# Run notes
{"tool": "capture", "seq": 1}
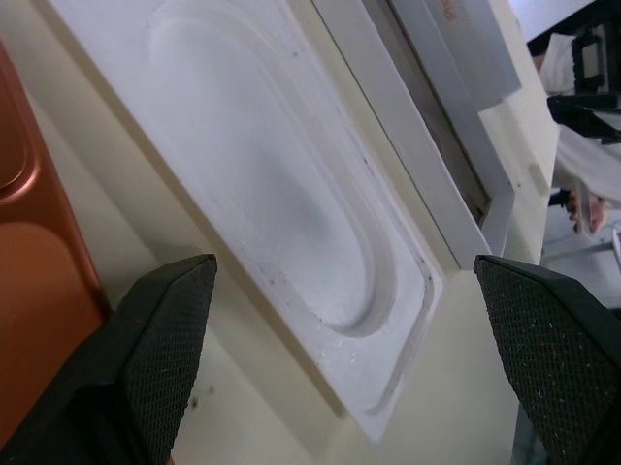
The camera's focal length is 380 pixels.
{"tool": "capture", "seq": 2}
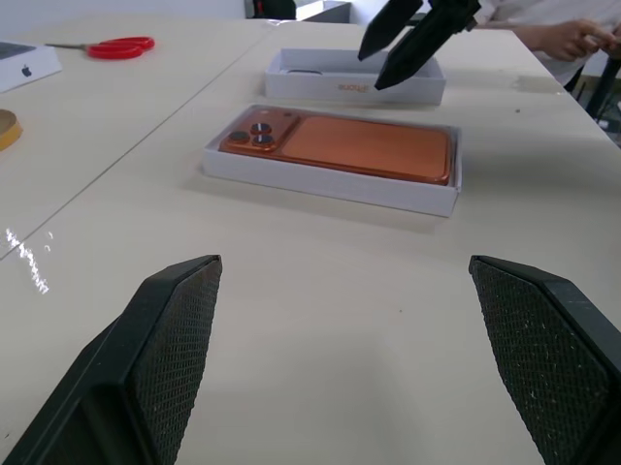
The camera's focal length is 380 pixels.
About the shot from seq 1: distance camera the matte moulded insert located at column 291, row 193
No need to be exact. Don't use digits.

fifteen centimetres

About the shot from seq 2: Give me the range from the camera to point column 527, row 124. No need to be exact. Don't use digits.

thirty-five centimetres

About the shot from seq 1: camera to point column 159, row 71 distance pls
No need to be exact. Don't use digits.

eleven centimetres

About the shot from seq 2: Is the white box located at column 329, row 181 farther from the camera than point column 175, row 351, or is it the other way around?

the white box located at column 329, row 181

